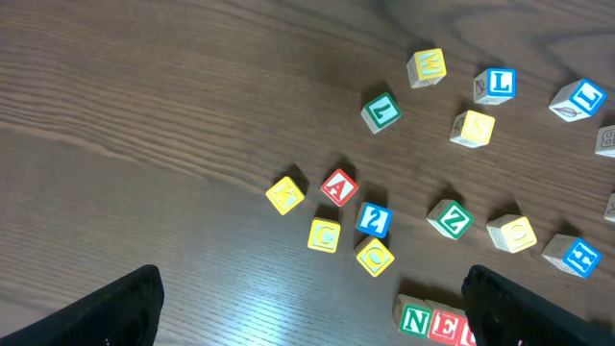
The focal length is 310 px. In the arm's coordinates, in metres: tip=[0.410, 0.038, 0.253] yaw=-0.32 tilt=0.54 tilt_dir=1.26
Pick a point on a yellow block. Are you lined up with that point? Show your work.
Yellow block: at (325, 229)
Spot straight below the gripper: (309, 222)
Error right in the image ≈ 0.016 m
Error up in the image ≈ -0.004 m
Image right, in the arm's axes = (cos(yaw), sin(yaw)) = (cos(-0.32), sin(-0.32)) = (0.949, -0.315)
Image up, in the arm's axes = (-sin(yaw), cos(yaw)) = (0.315, 0.949)
Move = error right × image right + error up × image up = 0.016 × (0.949, -0.315) + (-0.004) × (0.315, 0.949) = (0.014, -0.009) m
Goal = tip + move = (0.410, 0.038) + (0.014, -0.009) = (0.424, 0.029) m
Length of the move = √(0.014² + (-0.009)²) = 0.017 m
Lined up (within 0.02 m)? 0.017 < 0.02, so yes
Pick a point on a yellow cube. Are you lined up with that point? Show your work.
Yellow cube: at (284, 195)
Spot straight below the gripper: (309, 222)
Error right in the image ≈ -0.026 m
Error up in the image ≈ 0.030 m
Image right, in the arm's axes = (cos(yaw), sin(yaw)) = (cos(-0.32), sin(-0.32)) = (0.949, -0.315)
Image up, in the arm's axes = (-sin(yaw), cos(yaw)) = (0.315, 0.949)
Move = error right × image right + error up × image up = -0.026 × (0.949, -0.315) + 0.030 × (0.315, 0.949) = (-0.015, 0.037) m
Goal = tip + move = (0.410, 0.038) + (-0.015, 0.037) = (0.395, 0.075) m
Length of the move = √((-0.015)² + 0.037²) = 0.040 m
Lined up (within 0.02 m)? 0.040 ≥ 0.02, so no
